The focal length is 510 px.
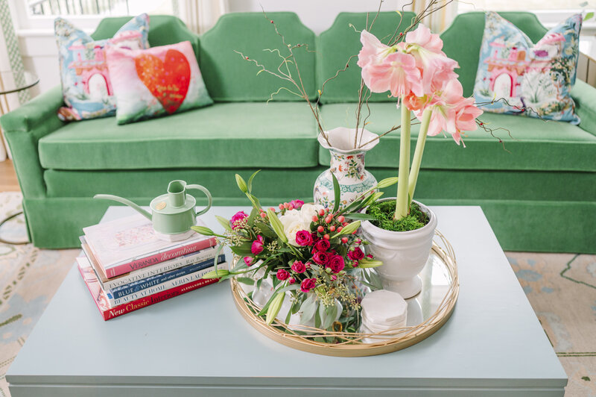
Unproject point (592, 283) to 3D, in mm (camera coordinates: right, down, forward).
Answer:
(1186, 343, 2059)

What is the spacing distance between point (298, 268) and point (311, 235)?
0.25ft

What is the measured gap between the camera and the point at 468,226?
1.65m

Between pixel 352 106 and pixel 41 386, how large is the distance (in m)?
1.93

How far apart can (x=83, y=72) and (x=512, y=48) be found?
200 cm

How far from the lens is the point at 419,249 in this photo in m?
1.21

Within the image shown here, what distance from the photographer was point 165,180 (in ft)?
7.45

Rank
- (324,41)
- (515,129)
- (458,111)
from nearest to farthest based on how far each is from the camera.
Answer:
(458,111)
(515,129)
(324,41)

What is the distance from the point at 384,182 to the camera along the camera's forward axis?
1.30 meters

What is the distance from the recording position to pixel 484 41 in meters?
2.46

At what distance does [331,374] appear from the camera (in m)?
1.07

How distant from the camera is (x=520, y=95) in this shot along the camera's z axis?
2.33 metres

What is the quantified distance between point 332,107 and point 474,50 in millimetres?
763

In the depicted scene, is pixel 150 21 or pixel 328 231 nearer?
pixel 328 231

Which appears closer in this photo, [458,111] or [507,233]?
[458,111]

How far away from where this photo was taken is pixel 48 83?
3.30 metres

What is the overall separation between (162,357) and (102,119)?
1.65 m

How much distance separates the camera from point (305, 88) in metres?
2.66

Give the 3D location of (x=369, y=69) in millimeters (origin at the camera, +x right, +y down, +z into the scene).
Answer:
(141, -252, 1002)

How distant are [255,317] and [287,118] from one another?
1379 millimetres

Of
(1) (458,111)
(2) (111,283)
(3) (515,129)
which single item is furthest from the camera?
(3) (515,129)

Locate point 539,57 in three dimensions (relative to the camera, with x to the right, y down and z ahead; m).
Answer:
(1.08, -0.63, 2.30)

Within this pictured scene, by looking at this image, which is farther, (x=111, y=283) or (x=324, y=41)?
(x=324, y=41)
